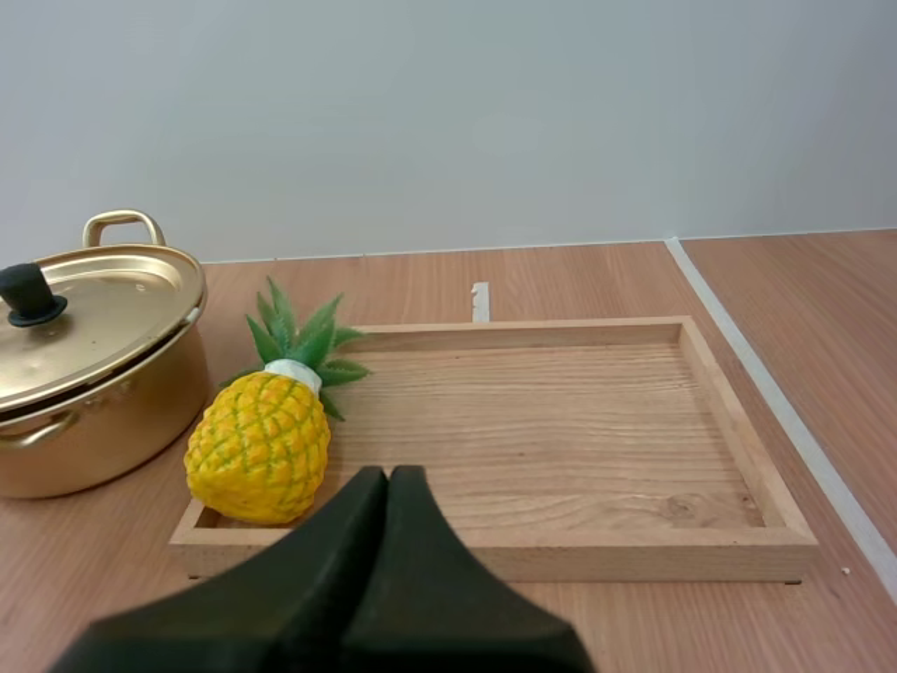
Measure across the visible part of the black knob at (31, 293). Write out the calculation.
Physical size: about 3.1 cm
Endpoints: (22, 264), (41, 322)
Size in pixels = sqrt((41 - 22)^2 + (322 - 264)^2) = 61 px
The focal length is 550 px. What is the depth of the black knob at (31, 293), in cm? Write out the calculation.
Depth = focal length * physical size / size in pixels = 550 * 3.1 / 61 = 28.0 cm
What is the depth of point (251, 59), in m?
0.388
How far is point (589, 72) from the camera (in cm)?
38.6
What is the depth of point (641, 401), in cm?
29.7
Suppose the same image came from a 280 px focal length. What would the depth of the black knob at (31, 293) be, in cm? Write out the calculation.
Depth = focal length * physical size / size in pixels = 280 * 3.1 / 61 = 14.2 cm
